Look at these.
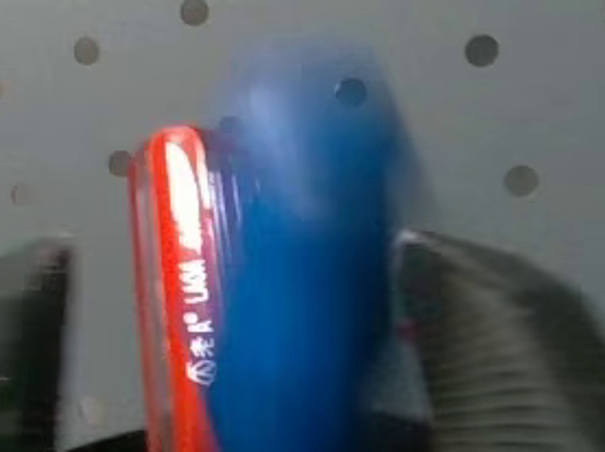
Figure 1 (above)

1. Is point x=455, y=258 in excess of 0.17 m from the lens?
No.
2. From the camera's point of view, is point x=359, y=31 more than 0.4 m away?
No.
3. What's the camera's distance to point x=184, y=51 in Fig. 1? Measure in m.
0.19
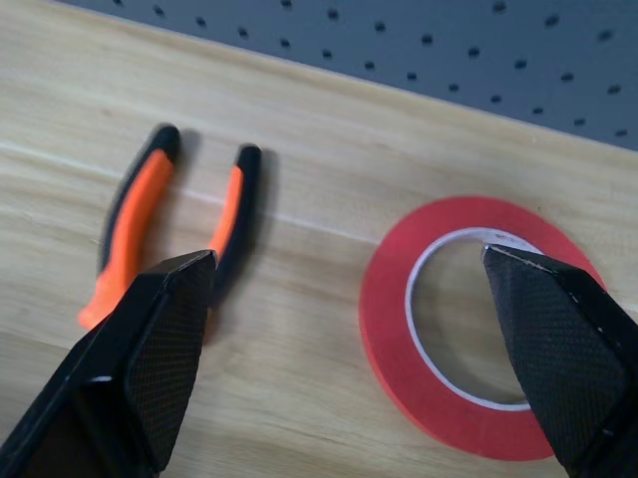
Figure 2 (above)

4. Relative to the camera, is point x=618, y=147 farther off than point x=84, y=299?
Yes.
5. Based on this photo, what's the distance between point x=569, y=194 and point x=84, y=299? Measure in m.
0.24
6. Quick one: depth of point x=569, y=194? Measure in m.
0.21
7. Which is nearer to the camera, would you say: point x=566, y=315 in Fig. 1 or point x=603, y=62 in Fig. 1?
point x=566, y=315 in Fig. 1
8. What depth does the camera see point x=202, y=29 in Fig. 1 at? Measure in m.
0.19
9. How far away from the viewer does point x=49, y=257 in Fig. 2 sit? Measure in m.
0.17
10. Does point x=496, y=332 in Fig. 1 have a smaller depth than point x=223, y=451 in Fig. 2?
Yes.
